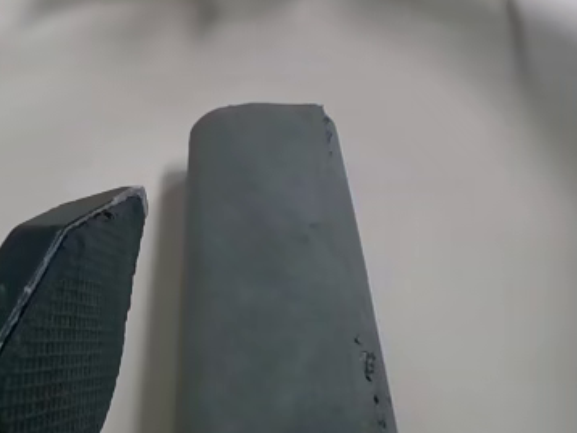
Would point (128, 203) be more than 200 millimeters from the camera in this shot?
No

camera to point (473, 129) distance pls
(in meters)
0.278 meters

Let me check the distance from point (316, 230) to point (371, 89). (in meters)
0.121 meters

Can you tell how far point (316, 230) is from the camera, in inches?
7.9 inches

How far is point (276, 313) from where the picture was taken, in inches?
7.1 inches

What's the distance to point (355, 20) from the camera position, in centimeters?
34.0 centimeters

